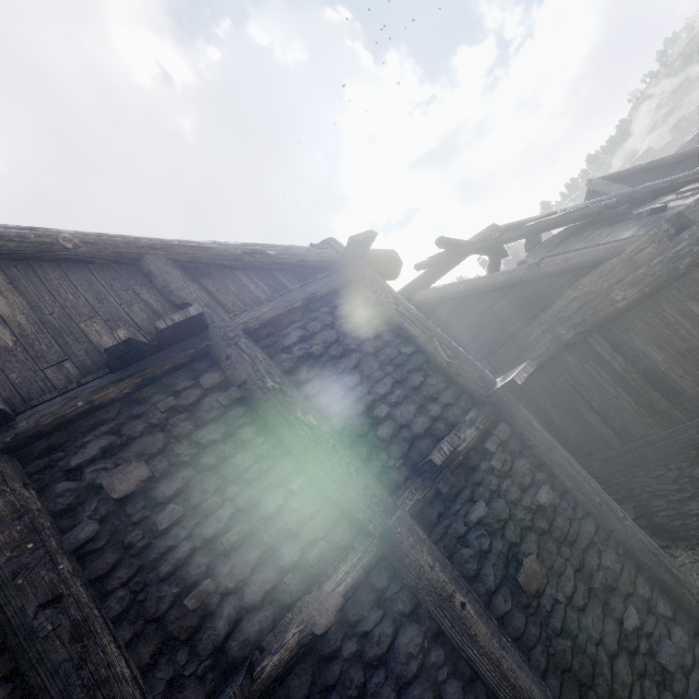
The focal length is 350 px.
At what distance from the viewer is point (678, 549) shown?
256 inches

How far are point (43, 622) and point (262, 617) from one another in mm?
1550

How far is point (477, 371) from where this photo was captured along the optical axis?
194 inches

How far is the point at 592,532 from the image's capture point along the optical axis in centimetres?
441

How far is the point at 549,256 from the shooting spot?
671cm

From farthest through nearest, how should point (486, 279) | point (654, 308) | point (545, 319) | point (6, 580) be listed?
point (486, 279) → point (545, 319) → point (654, 308) → point (6, 580)

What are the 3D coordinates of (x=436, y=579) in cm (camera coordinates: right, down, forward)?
(83, 219, 333)

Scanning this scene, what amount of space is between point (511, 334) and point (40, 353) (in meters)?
8.10

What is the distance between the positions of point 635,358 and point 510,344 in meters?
2.31

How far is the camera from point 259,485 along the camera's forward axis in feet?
11.5

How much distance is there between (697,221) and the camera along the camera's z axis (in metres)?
5.38

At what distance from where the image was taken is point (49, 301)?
3.86 m

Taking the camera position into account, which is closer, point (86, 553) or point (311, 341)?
point (86, 553)

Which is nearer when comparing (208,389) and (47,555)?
(47,555)

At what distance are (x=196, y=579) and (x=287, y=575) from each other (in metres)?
0.77

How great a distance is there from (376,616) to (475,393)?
289 cm

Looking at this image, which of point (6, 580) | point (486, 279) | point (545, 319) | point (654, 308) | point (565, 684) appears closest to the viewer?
point (6, 580)

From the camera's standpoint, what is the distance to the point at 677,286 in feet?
17.5

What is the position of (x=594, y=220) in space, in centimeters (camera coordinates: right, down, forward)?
(551, -291, 785)

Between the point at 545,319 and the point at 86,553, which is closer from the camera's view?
the point at 86,553

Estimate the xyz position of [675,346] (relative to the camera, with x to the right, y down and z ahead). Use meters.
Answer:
(5.20, -0.04, 5.58)

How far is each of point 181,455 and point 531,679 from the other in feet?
12.6

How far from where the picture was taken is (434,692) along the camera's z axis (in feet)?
9.84
